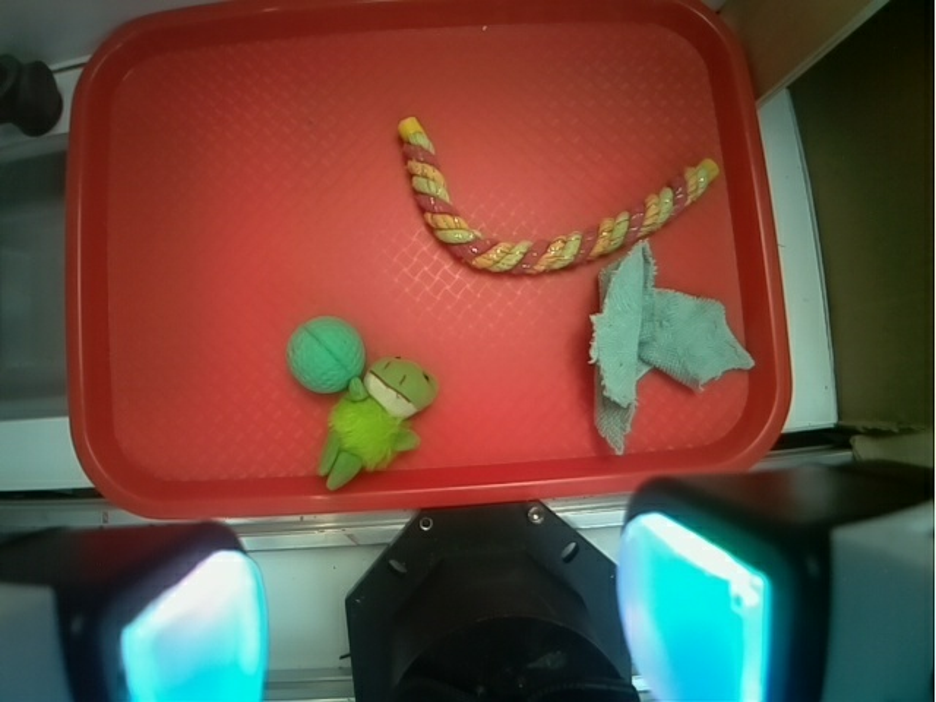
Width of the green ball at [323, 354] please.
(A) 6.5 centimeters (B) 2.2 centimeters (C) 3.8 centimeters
C
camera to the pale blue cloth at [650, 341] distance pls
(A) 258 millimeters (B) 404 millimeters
A
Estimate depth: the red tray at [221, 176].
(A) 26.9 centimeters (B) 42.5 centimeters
A
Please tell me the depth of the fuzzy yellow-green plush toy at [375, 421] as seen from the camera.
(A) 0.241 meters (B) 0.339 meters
A
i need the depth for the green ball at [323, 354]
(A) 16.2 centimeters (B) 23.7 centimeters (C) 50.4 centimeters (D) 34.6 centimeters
B
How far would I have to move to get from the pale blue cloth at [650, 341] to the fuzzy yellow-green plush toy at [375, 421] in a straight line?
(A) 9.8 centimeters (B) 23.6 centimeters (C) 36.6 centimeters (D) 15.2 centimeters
D
